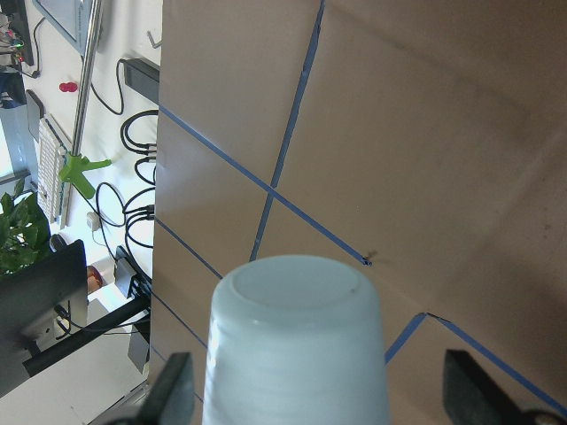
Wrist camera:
Q: Is it the spot at pixel <239, 303> or the spot at pixel <421, 362> that's closer to the camera?
A: The spot at pixel <239, 303>.
Q: Next, the distance between the spot at pixel <407, 104> and the spot at pixel <239, 303>. Use centimetres. Round it.
A: 31cm.
Q: Verify: the spot at pixel <224, 336> has smaller depth from the camera than the spot at pixel <104, 96>. (Y/N)
A: Y.
Q: From this vantage point, how far off is the spot at pixel <246, 135> (centimetres)? Round it.
A: 54cm.
